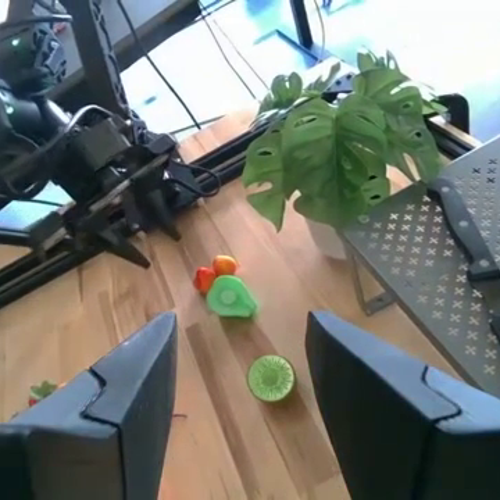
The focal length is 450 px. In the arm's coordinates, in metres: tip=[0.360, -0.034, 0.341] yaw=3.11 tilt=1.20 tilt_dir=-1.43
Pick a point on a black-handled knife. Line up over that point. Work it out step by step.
Black-handled knife: at (488, 290)
Where the gripper would land: below the image
Gap right in the image ≈ 0.110 m
Gap up in the image ≈ 0.137 m
Image right, in the arm's axes = (cos(yaw), sin(yaw)) = (cos(3.11), sin(3.11)) = (-1.000, 0.032)
Image up, in the arm's axes = (-sin(yaw), cos(yaw)) = (-0.032, -1.000)
Move = gap right × image right + gap up × image up = 0.110 × (-1.000, 0.032) + 0.137 × (-0.032, -1.000) = (-0.114, -0.133) m
Goal = tip + move = (0.360, -0.034) + (-0.114, -0.133) = (0.246, -0.167) m
Distance to move = √((-0.114)² + (-0.133)²) = 0.175 m
Already lined up (within 0.02 m)? 0.175 ≥ 0.02, so no
